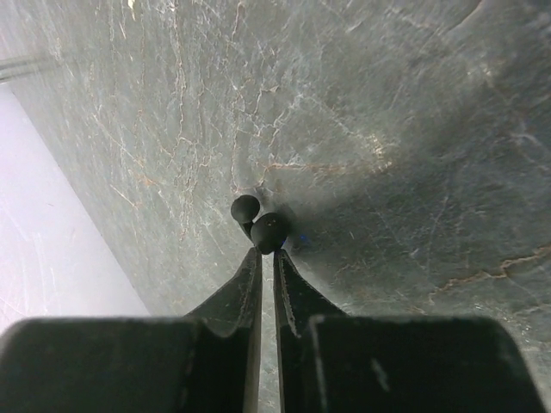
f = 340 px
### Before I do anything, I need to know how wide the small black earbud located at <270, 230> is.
0.6 inches

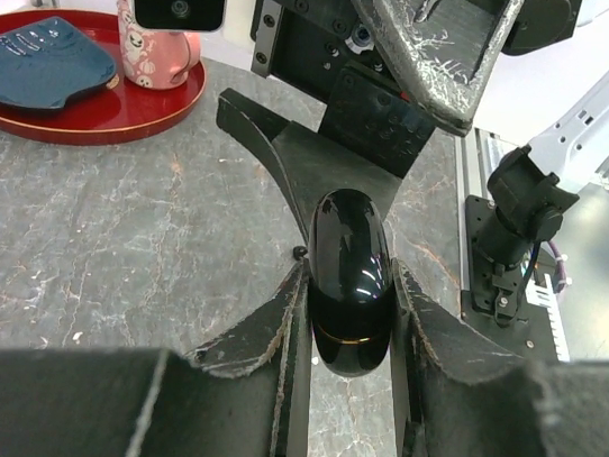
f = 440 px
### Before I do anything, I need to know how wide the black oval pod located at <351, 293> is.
0.8 inches

